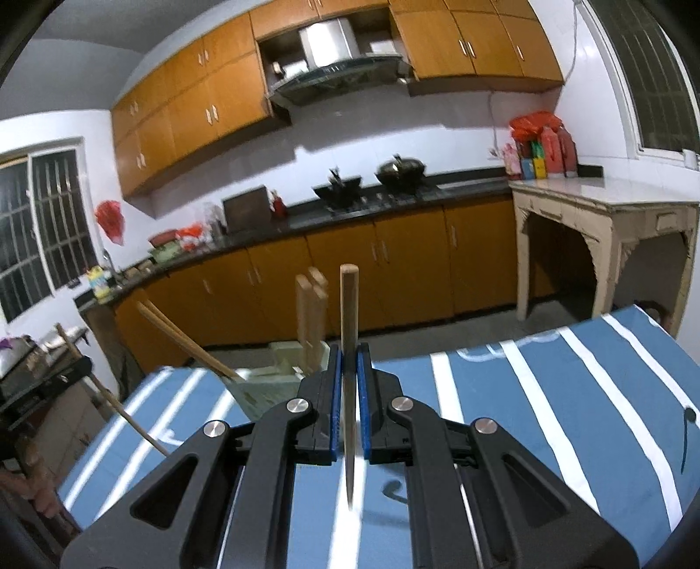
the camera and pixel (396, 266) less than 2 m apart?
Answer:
Yes
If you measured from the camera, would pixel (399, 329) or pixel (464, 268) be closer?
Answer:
pixel (464, 268)
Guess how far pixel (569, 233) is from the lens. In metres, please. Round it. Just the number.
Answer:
1.2
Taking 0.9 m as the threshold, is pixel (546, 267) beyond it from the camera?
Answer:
Yes
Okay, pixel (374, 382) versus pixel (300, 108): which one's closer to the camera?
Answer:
pixel (374, 382)
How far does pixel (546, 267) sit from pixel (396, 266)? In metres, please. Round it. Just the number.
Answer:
1.0
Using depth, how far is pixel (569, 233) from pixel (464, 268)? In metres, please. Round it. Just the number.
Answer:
0.8
